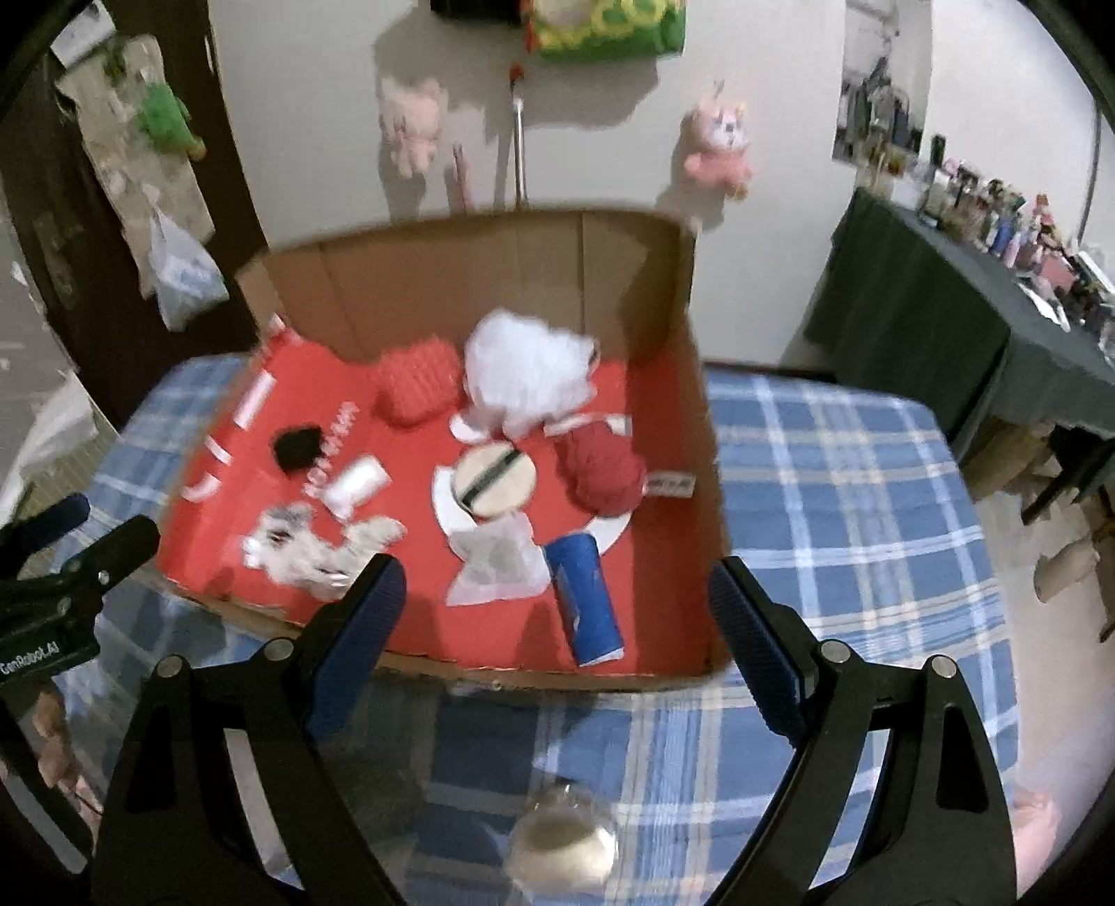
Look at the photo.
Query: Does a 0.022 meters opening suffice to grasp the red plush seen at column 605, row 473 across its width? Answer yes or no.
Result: No
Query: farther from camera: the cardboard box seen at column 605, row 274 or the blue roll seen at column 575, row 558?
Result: The cardboard box is the more distant one.
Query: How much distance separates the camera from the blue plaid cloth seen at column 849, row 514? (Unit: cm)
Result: 25.4 centimeters.
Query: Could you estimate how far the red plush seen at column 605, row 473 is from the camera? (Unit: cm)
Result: The red plush seen at column 605, row 473 sits about 25.7 centimeters away.
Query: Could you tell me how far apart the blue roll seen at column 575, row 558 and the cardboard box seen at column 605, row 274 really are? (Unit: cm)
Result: Somewhere around 20.1 centimeters.
